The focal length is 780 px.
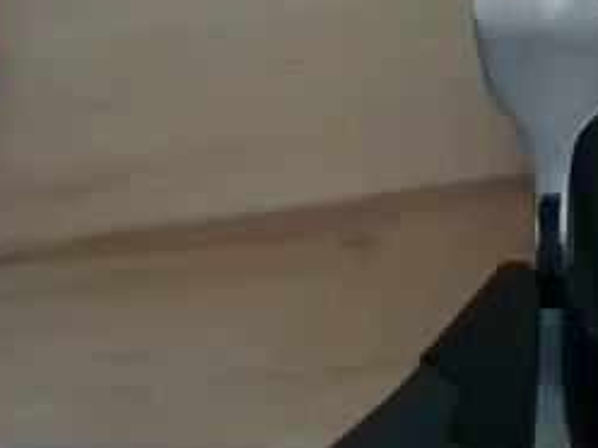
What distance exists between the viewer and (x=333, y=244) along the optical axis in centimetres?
16.3

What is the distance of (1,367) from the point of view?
180 mm

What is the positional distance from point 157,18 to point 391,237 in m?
0.07

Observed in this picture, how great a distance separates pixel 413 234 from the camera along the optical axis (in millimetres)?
159

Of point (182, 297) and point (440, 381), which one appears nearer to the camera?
point (440, 381)

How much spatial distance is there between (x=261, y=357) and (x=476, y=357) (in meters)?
0.10

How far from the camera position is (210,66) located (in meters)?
0.17

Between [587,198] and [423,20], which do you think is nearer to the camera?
[587,198]

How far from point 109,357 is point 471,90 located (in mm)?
92

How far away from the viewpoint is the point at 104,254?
0.571 feet

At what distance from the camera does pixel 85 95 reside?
0.17 meters

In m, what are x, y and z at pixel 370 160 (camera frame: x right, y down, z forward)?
(0.015, -0.013, 0.161)

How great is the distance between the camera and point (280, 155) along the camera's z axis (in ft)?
0.54

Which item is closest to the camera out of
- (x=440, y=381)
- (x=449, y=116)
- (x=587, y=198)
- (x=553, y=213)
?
(x=440, y=381)

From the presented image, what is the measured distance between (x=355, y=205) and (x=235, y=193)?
2.5 cm

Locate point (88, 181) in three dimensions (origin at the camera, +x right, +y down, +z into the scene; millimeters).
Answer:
(-42, -9, 175)

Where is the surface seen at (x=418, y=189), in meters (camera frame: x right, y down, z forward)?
(0.024, -0.007, 0.158)

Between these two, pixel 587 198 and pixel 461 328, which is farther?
pixel 587 198

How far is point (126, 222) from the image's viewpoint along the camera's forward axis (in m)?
0.17

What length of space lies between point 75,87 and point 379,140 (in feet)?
0.21

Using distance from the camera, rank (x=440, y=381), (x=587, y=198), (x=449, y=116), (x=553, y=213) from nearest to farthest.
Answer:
(x=440, y=381)
(x=553, y=213)
(x=587, y=198)
(x=449, y=116)

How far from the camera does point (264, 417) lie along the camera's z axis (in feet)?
0.55

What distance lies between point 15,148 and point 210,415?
0.07 meters
